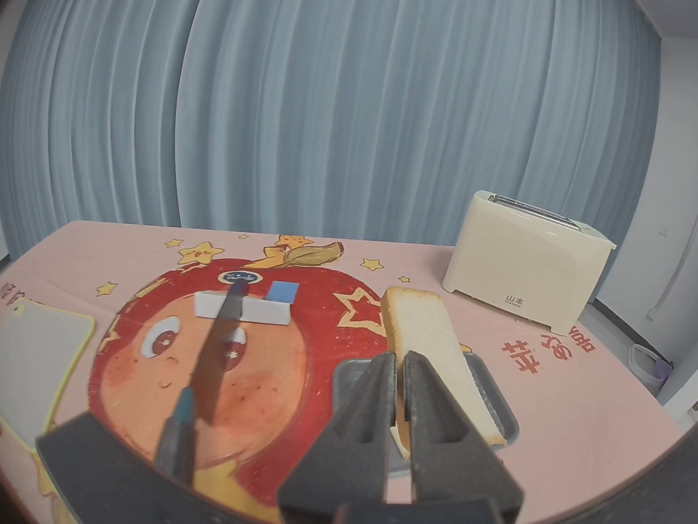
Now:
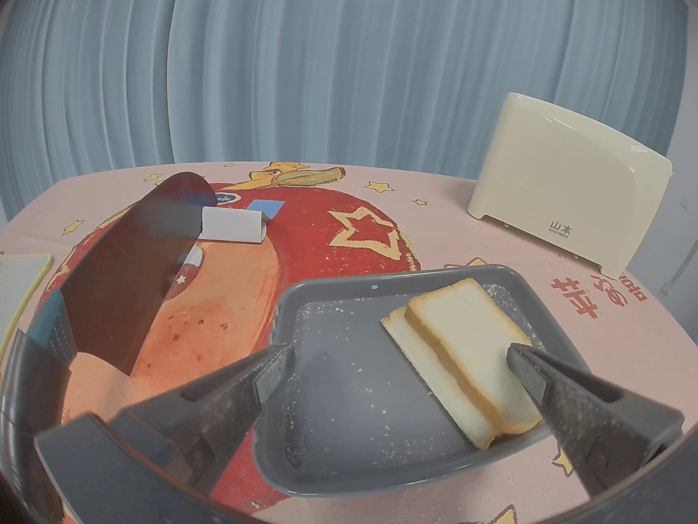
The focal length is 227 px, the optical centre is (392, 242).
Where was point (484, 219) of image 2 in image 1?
[455, 292]
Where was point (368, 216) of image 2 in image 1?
[364, 297]
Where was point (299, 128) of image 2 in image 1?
[298, 185]
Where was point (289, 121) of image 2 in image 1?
[288, 178]
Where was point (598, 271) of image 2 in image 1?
[548, 330]
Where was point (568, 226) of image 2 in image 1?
[520, 298]
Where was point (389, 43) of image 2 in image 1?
[380, 109]
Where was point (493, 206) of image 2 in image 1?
[461, 283]
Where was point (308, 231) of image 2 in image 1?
[321, 313]
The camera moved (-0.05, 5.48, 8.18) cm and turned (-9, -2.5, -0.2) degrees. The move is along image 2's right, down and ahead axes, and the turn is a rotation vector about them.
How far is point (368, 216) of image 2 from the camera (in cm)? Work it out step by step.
In image 1: (364, 297)
Lens distortion: small
With the camera's turn undone = (364, 297) rotated by (9, 2.5, 0.2) degrees = (374, 260)
Shift in y = 260 - 216 = 44 px
Pixels from centre = 260 - 242 = 18 px
Depth = (focal length · move down - pixels from centre · move ahead) / shift = (227 · 5.48 - 18 · 8.18) / 44 = (1243.96 - 147.24) / 44 = 1096.72 / 44 = 24.9 cm
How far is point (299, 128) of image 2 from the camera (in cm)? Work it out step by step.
In image 1: (298, 185)
Lens distortion: too large to triangulate
Depth ≈ 75.0 cm
